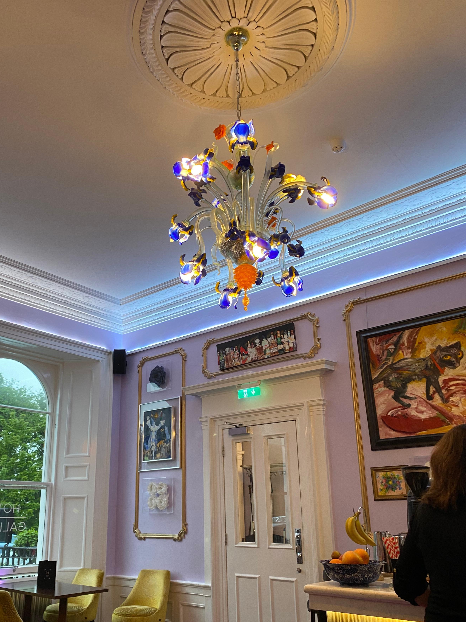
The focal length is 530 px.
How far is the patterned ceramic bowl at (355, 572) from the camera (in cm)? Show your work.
Edge pixels: (319, 562), (382, 564)
Physical size ≈ 24.5 cm
Apparent size = √((382 - 319)² + (564 - 562)²) = 63 px
Depth = focal length · physical size / apparent size = 530 · 24.5 / 63 = 206.1 cm
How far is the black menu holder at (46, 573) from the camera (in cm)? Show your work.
Edge pixels: (47, 560), (45, 589)
Physical size ≈ 26.9 cm
Apparent size = √((47 - 45)² + (589 - 560)²) = 29 px
Depth = focal length · physical size / apparent size = 530 · 26.9 / 29 = 491.6 cm
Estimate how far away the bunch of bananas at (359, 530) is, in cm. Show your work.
Edge pixels: (359, 508), (374, 545)
Physical size ≈ 18.0 cm
Apparent size = √((374 - 359)² + (545 - 508)²) = 40 px
Depth = focal length · physical size / apparent size = 530 · 18.0 / 40 = 238.5 cm
